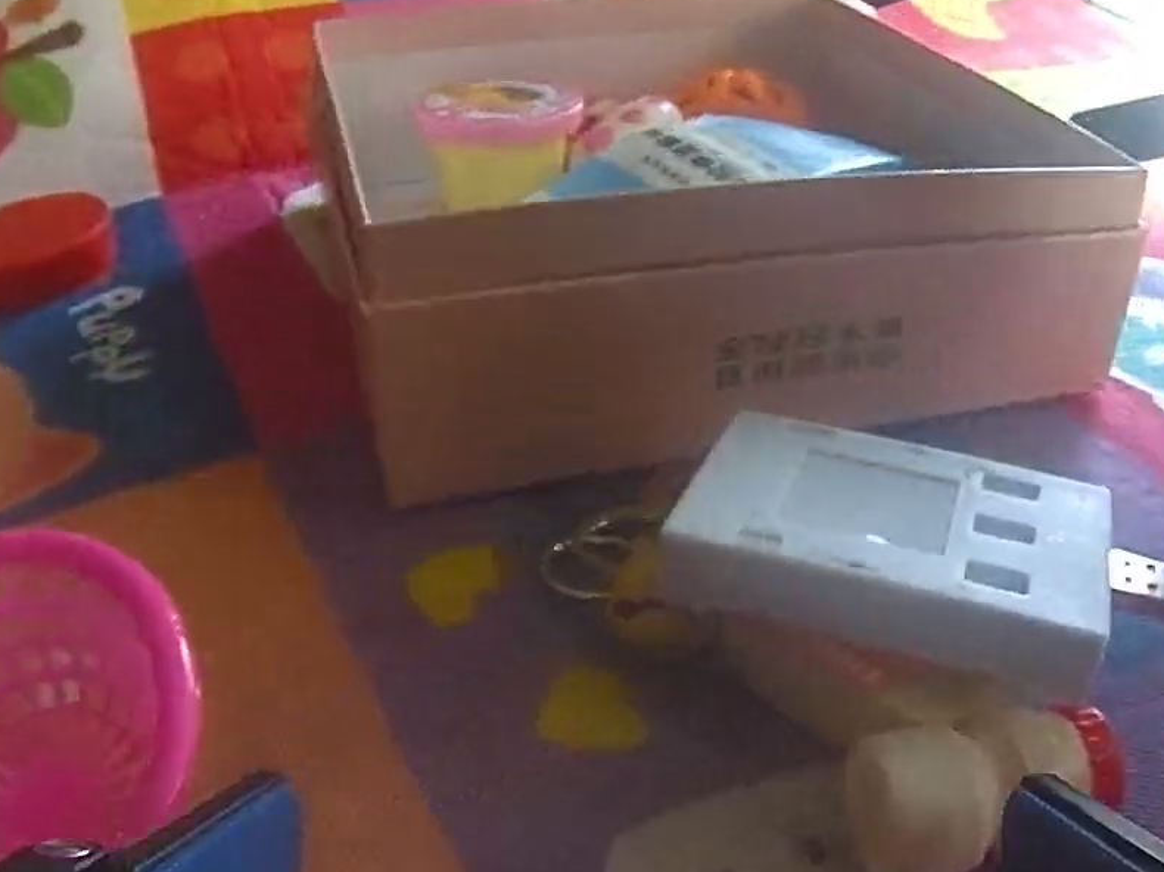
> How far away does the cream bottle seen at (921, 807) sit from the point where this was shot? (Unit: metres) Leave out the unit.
0.165
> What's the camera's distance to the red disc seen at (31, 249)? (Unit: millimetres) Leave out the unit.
325
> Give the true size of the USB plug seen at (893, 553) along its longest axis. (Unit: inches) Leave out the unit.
3.1
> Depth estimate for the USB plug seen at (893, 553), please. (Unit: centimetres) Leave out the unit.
18.5
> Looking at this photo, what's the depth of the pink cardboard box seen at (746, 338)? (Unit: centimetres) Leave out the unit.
24.7
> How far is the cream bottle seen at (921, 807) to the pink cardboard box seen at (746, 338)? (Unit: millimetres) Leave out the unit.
120
